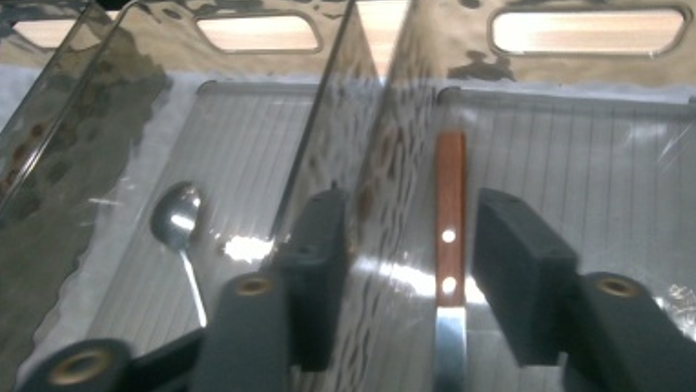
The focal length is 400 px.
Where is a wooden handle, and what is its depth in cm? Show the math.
Position in the image: (450, 139)
Opposite edges: (450, 132), (450, 305)
Apparent size = 305 - 132 = 173 px
Actual size ≈ 9.7 cm
Distance from the camera = focal length * actual size / apparent size = 400 * 9.7 / 173 = 22.4 cm
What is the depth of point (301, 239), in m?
0.082
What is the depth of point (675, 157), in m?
0.203
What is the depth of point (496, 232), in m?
0.087
